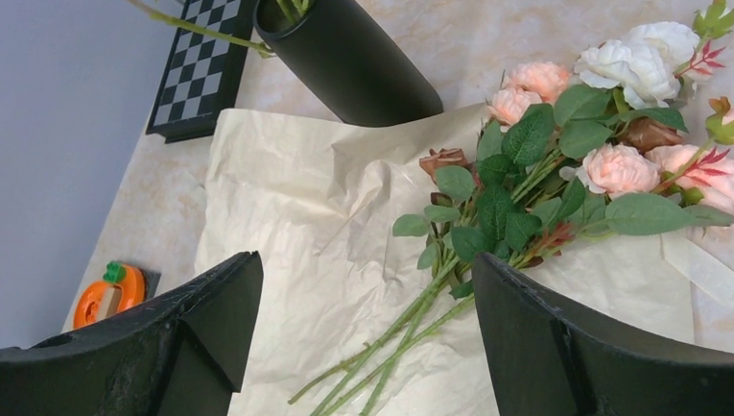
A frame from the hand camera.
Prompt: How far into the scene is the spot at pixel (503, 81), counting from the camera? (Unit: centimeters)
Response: 43.6

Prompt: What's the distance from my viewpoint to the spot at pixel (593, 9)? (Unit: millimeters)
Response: 415

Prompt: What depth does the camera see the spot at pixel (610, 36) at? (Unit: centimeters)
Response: 39.7

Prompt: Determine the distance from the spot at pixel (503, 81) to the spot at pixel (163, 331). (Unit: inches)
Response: 16.9

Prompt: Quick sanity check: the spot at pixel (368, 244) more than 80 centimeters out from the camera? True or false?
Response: False

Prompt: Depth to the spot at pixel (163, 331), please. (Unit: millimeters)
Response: 81

